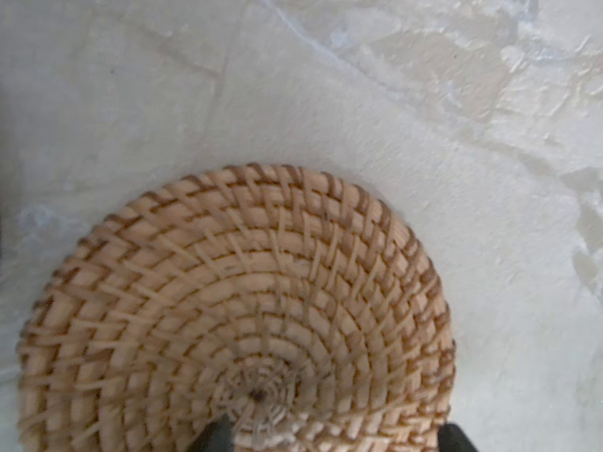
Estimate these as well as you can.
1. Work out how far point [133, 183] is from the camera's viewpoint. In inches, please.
3.8 inches.
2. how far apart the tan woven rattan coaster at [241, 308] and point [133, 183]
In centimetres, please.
3.7 centimetres.
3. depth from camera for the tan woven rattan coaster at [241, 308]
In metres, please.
0.098 metres.
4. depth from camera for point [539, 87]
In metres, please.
0.113 metres.
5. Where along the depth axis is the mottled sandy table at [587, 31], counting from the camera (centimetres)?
11.4 centimetres.
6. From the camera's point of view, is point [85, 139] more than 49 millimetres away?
Yes.
